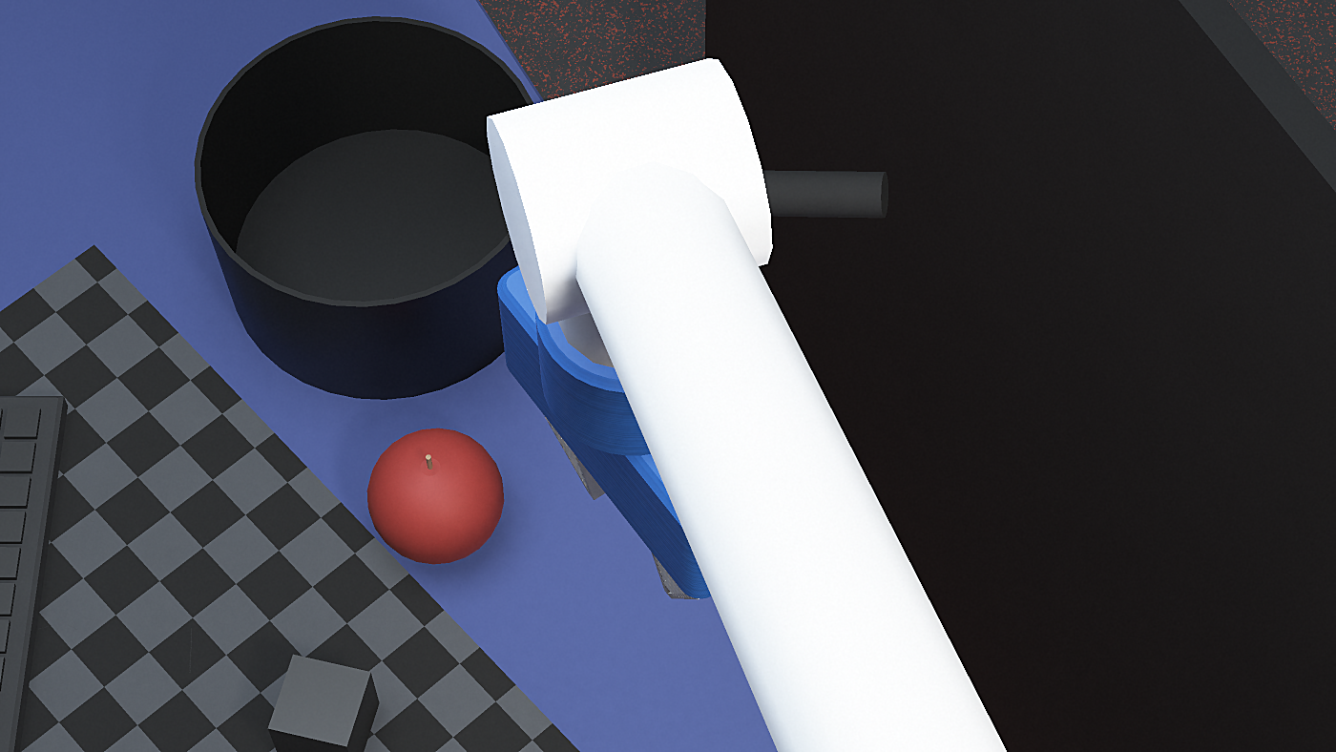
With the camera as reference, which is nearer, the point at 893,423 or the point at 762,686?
the point at 762,686

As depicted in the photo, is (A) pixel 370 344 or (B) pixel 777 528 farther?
(A) pixel 370 344

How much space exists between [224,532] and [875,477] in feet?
2.75

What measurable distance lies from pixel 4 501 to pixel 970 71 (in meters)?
0.60

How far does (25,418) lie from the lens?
1.28 metres

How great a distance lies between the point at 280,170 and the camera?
1367 mm

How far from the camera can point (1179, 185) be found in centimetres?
132.3

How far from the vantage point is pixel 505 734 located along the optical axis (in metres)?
1.22

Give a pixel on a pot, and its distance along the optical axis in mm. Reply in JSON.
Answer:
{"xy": [387, 203], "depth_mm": 1359}

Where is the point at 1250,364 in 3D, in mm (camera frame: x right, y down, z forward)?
(300, -6, 1339)

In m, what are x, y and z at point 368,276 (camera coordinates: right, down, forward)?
(-0.154, -0.051, 1.337)

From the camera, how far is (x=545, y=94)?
8.155 ft

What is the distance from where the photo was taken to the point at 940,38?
59.78 inches

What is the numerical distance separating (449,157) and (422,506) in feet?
0.78

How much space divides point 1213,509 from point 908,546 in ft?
1.89

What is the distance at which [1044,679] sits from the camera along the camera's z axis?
1864 mm

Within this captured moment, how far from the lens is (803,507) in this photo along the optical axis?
2.216ft
